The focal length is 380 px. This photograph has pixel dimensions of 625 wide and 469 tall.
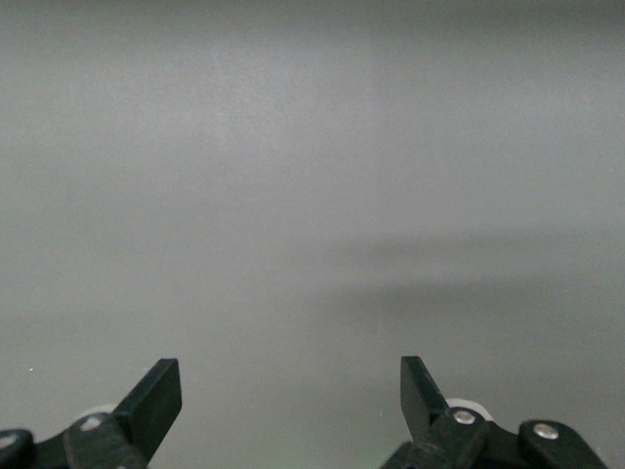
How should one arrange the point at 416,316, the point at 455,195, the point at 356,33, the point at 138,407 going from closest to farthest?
1. the point at 138,407
2. the point at 356,33
3. the point at 455,195
4. the point at 416,316

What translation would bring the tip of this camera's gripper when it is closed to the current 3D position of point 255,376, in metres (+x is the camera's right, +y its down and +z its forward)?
(-0.086, 0.158, 0.439)

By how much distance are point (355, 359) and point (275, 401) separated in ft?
0.488

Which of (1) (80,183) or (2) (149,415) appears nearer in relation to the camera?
(2) (149,415)

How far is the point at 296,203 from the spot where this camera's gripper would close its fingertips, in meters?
0.398

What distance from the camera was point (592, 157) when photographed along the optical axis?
52.4cm

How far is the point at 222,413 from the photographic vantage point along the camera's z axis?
0.618 m

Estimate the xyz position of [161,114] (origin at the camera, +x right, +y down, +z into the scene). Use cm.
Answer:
(-21.4, -17.3, 52.4)

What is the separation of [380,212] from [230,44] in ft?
1.005

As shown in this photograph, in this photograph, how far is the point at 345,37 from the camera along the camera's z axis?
1.638ft

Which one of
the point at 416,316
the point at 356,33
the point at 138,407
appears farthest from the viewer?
the point at 416,316

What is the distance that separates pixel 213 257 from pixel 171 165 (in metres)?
0.145

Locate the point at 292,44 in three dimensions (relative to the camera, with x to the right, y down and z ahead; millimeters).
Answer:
(-31, -259, 502)

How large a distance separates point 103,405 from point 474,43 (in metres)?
0.783

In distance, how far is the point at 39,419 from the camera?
0.627 m

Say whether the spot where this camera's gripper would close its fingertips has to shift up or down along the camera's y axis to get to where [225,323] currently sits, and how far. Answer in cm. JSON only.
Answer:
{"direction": "down", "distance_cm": 7.0}

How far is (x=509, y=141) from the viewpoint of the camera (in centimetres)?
52.2

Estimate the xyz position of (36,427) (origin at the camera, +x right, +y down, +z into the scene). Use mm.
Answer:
(-468, 316, 630)

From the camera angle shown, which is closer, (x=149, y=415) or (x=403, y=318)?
(x=149, y=415)

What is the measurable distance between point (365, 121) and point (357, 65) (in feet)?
0.240

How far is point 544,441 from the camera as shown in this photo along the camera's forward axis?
92 mm

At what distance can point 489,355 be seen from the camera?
0.587m

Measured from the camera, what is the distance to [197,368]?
603mm

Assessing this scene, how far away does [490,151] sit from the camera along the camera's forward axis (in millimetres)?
525

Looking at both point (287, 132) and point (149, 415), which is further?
point (287, 132)

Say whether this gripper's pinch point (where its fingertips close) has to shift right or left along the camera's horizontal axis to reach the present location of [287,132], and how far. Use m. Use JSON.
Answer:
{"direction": "left", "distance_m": 0.029}

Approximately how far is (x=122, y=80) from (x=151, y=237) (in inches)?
8.73
